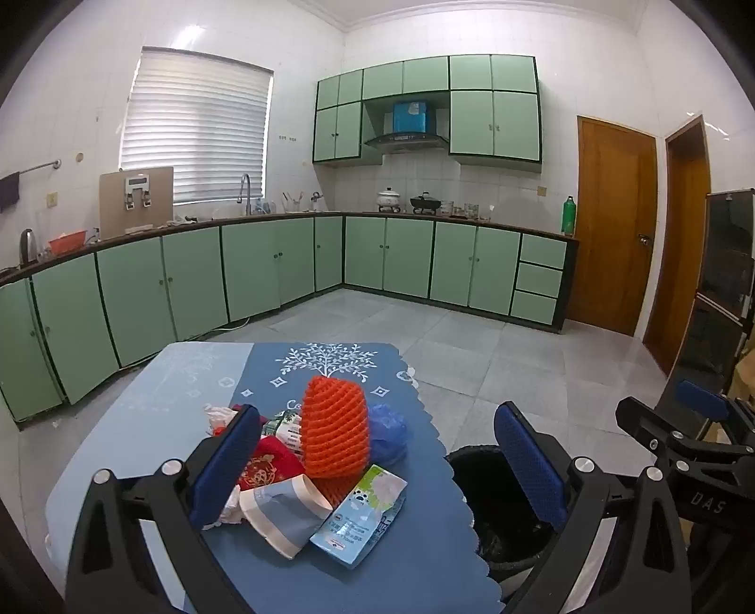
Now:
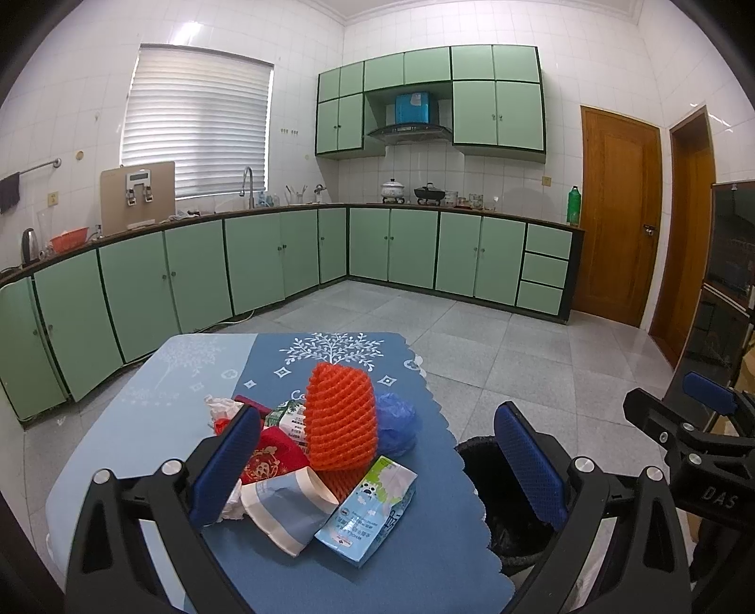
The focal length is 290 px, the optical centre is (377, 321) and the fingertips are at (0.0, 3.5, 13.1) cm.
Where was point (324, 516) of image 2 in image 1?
[319, 521]
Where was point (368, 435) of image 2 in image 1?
[360, 444]
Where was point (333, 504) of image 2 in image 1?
[327, 510]
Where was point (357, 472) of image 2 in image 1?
[350, 479]
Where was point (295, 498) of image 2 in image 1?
[291, 504]
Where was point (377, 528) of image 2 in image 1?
[369, 532]
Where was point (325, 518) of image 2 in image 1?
[319, 523]
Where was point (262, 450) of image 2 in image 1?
[259, 458]
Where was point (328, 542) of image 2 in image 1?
[322, 545]
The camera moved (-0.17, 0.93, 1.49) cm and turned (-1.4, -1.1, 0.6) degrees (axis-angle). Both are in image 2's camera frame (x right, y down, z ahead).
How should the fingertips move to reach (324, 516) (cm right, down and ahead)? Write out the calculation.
Same point in image 1: (319, 521)
Lens distortion: too large to triangulate
Depth by eye ≈ 21.2 cm
Right of the camera ≈ -4.8 cm
Down from the camera ≈ 17.4 cm
From the fingertips = (right, down, depth) − fingertips = (-4.8, 17.4, 21.2) − (0.0, 3.5, 13.1) = (-4.8, 13.9, 8.1) cm
Would closing now pinch that exact spot? no
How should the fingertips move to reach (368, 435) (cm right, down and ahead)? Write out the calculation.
Same point in image 1: (360, 444)
Lens distortion: small
Without the rotation = (360, 444) rotated by (1.4, 1.1, -0.6) degrees = (367, 436)
Disparity in x = 367 − 368 = -1 px, too small to triangulate
Depth by eye ≈ 27.2 cm
Right of the camera ≈ -0.9 cm
Down from the camera ≈ 11.3 cm
From the fingertips = (right, down, depth) − fingertips = (-0.9, 11.3, 27.2) − (0.0, 3.5, 13.1) = (-0.9, 7.8, 14.1) cm
Would closing now pinch that exact spot? no
